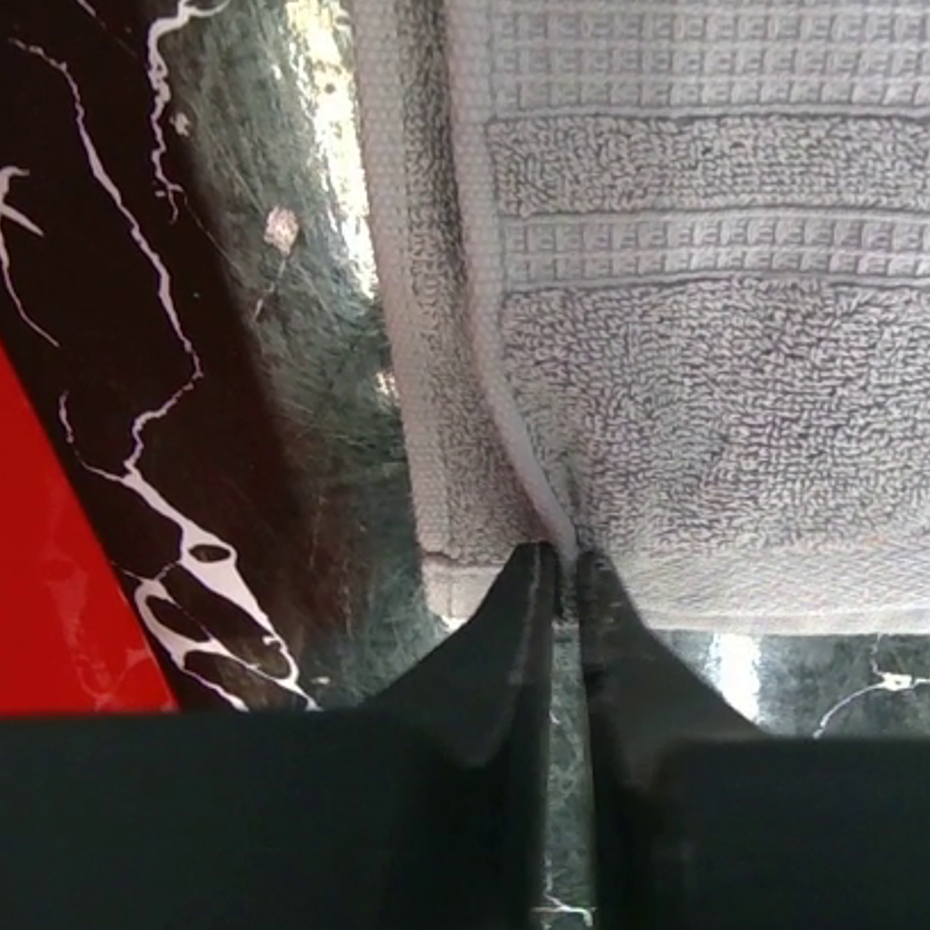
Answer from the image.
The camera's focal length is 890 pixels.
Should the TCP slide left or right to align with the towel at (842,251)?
right

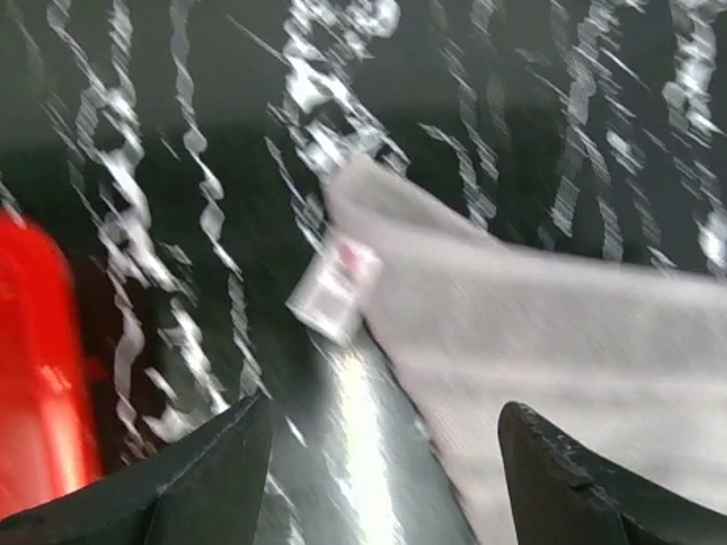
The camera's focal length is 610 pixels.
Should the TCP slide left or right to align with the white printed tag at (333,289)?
left

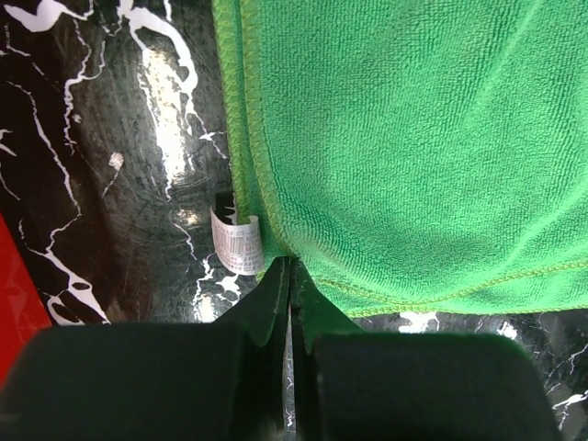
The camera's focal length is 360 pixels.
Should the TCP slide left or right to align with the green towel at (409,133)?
right

